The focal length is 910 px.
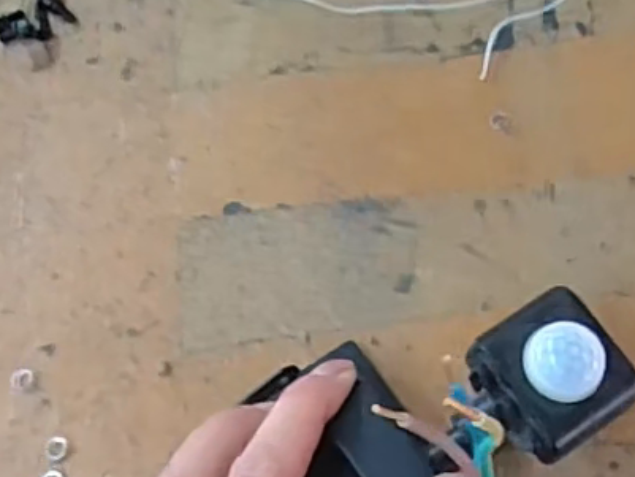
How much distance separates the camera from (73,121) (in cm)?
37.1

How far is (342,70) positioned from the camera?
0.372 meters

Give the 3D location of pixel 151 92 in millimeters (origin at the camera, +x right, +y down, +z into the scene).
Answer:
(-65, -56, 375)

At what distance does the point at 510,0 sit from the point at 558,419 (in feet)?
0.649

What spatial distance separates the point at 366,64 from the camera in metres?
0.373

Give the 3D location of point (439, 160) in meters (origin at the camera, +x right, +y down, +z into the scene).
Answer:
(0.047, -0.029, 0.351)

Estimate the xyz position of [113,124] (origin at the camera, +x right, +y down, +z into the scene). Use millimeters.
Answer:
(-79, -43, 369)

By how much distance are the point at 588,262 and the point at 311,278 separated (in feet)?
0.335

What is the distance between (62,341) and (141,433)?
0.150 ft

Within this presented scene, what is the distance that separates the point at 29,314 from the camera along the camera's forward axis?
0.335m

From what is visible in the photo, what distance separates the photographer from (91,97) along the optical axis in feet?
1.234

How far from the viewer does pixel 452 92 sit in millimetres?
366

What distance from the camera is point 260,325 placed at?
0.325 metres

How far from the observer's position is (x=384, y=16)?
15.06 inches

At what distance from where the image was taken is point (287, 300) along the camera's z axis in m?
0.327

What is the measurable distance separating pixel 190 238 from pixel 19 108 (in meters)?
0.089

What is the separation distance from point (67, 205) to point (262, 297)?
0.279ft

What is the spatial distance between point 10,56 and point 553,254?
22.9 cm
